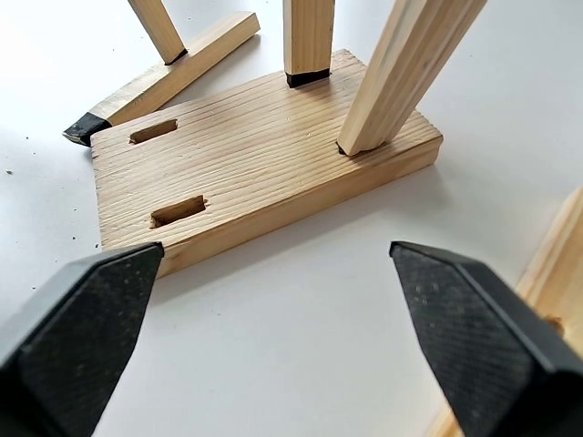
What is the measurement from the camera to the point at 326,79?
225mm

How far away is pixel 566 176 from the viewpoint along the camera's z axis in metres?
0.18

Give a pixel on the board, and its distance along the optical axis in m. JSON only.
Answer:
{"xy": [265, 174], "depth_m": 0.183}

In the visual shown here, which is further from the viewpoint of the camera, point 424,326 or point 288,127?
point 288,127

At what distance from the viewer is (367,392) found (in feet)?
0.45

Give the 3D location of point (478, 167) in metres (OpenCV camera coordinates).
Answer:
(0.135, -0.048, 0.195)

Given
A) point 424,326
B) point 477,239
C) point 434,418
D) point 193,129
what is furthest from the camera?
point 193,129

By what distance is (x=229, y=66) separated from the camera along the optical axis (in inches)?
11.63

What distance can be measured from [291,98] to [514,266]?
0.616 ft

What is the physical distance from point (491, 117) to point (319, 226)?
16.6cm

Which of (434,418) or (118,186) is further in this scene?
(118,186)

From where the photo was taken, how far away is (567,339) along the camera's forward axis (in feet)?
0.40

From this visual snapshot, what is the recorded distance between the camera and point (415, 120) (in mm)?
191

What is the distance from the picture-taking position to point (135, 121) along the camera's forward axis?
0.23m

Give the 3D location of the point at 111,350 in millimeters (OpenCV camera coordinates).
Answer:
(-44, 29, 70)

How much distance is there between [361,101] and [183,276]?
151 millimetres

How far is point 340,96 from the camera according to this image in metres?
0.21
